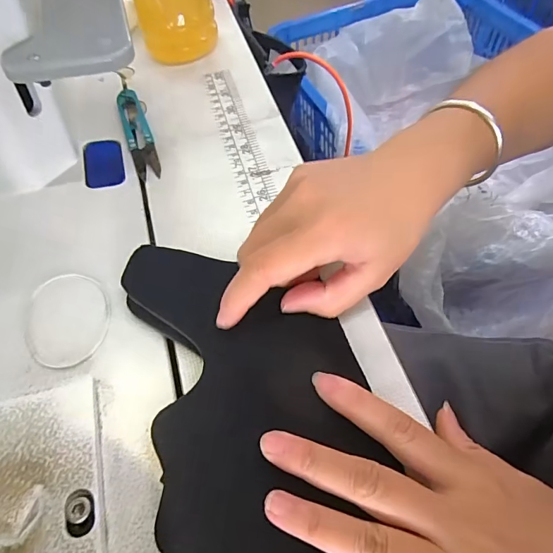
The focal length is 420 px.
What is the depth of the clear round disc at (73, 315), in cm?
24.1
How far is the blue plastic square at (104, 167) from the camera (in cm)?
32.2
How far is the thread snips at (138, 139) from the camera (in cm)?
33.5
